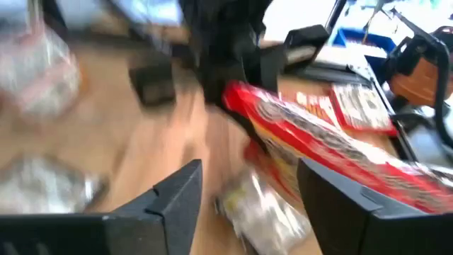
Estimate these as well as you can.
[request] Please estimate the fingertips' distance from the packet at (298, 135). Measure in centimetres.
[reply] 3.8 centimeters
